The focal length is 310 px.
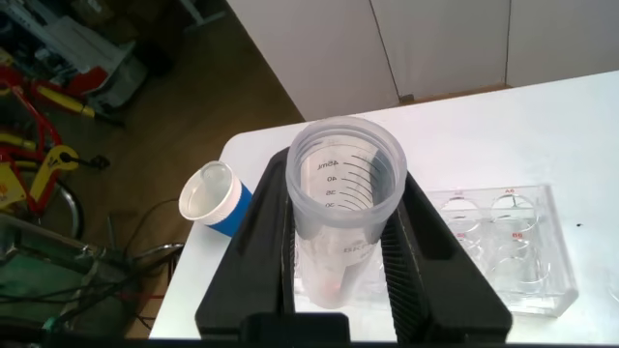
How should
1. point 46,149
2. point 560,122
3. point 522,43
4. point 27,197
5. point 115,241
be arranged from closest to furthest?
point 560,122 < point 522,43 < point 115,241 < point 27,197 < point 46,149

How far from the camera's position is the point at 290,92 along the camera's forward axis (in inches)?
49.22

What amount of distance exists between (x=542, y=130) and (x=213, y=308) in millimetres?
382

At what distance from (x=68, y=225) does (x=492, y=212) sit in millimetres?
2664

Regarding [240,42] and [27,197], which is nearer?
[27,197]

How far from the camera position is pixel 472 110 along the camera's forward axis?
37.6 centimetres

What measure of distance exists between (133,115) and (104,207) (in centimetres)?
92.9

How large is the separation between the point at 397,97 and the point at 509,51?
0.406m

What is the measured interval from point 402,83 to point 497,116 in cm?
95.8

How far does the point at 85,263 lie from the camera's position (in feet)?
4.689

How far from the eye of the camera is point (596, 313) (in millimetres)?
234

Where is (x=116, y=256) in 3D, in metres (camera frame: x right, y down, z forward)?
(-0.903, 0.405, 1.499)

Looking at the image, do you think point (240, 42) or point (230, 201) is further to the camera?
point (240, 42)

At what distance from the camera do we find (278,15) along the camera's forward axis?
1021mm

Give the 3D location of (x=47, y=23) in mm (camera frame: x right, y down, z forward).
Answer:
(-2139, -1249, 2591)

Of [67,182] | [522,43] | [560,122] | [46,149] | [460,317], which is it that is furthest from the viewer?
[67,182]

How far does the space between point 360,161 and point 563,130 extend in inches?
12.87

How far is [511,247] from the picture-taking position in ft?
0.746

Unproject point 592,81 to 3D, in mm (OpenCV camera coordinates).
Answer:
(308, -97, 330)

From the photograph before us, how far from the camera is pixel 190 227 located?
1.653 metres

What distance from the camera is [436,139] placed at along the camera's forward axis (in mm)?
375

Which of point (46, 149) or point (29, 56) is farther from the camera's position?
point (29, 56)

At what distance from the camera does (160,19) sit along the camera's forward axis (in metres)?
2.961
